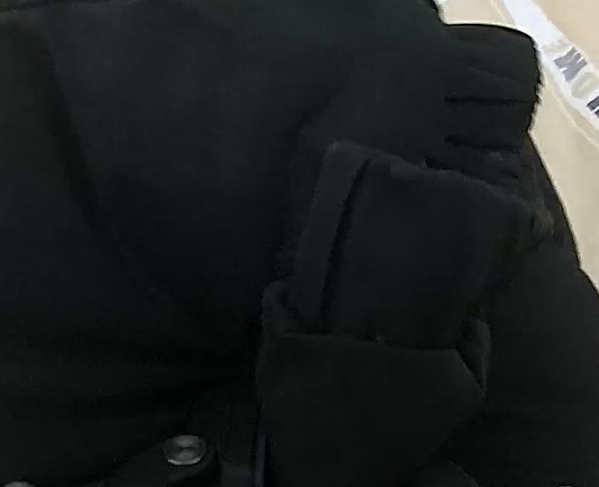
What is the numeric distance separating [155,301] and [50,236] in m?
0.023

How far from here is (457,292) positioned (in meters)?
0.080

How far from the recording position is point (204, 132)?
0.308 ft

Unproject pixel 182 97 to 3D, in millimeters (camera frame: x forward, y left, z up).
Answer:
(95, 21, 26)

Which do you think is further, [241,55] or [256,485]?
[241,55]

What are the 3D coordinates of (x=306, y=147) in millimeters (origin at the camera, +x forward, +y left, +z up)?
(93, -1, 16)

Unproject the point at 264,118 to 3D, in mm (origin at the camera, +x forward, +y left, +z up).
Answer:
(94, 6, 22)

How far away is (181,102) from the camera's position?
0.311ft

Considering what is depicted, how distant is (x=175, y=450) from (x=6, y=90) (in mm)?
74

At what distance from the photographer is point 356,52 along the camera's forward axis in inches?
3.96

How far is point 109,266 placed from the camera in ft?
0.311

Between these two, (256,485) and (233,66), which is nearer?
(256,485)

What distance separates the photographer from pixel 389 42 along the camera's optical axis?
0.333 ft

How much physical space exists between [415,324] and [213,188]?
41mm

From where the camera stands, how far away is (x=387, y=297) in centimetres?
8.1

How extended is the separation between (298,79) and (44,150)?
0.050m

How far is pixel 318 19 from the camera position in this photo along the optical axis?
3.98 inches

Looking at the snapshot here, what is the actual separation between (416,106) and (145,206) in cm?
5.2

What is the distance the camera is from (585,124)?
223 millimetres

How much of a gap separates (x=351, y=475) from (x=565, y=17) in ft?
0.911
